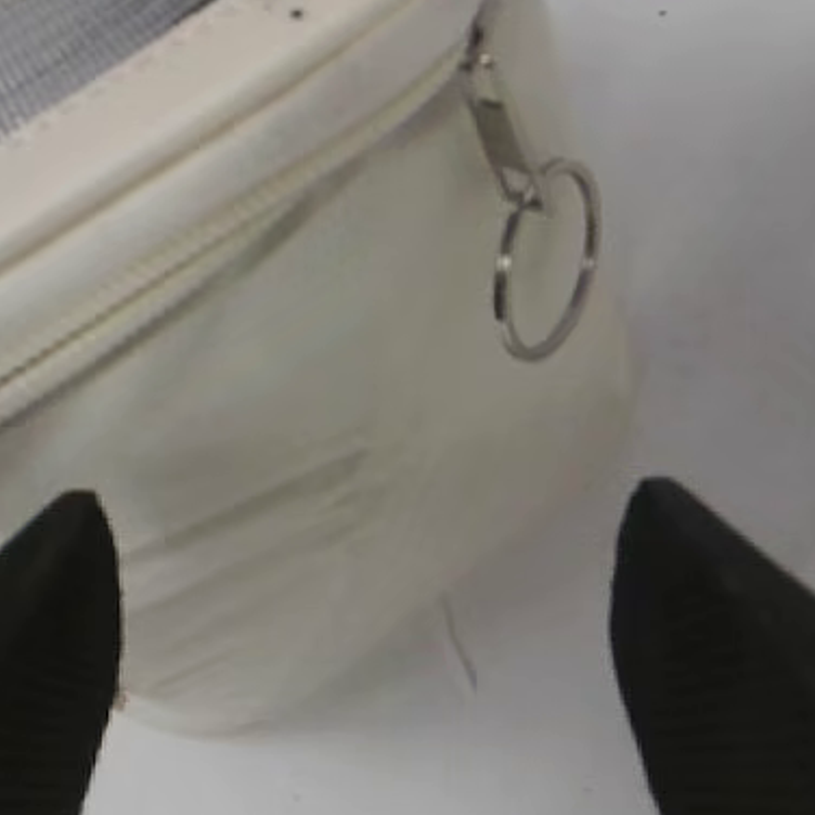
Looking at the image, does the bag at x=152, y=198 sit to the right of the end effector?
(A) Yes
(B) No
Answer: (B)
